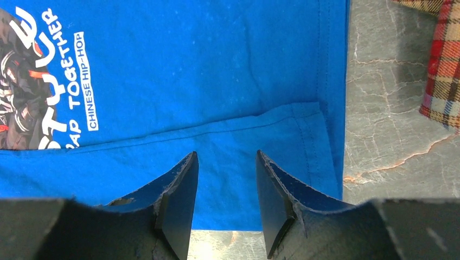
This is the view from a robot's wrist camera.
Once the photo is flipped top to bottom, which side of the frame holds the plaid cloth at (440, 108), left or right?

right

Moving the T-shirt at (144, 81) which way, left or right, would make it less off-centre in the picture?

right

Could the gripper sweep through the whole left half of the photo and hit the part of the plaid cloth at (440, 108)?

no

